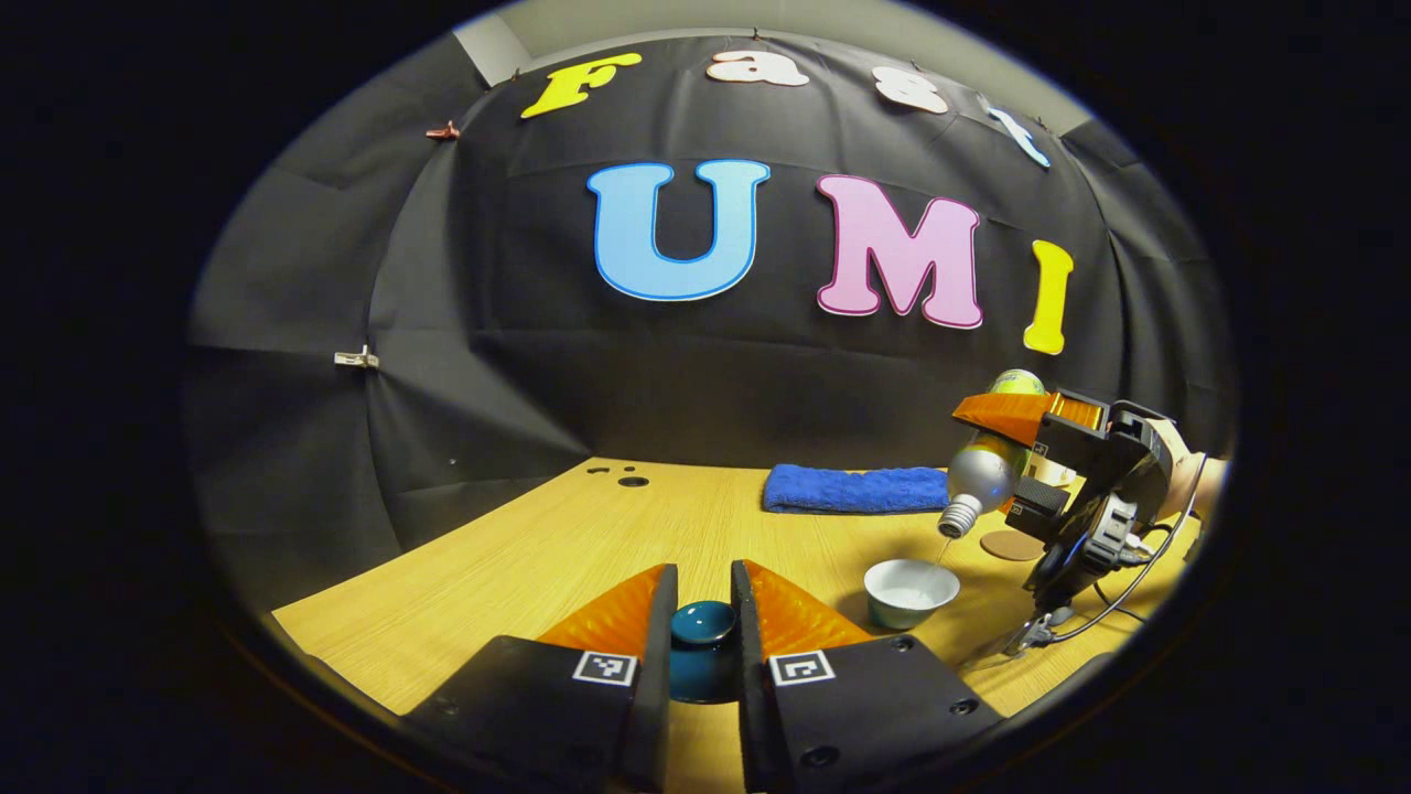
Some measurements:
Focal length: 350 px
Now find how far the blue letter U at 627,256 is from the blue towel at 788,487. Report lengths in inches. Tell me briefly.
Just about 20.8 inches.
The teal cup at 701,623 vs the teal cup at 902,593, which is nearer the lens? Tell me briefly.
The nearer one is the teal cup at 701,623.
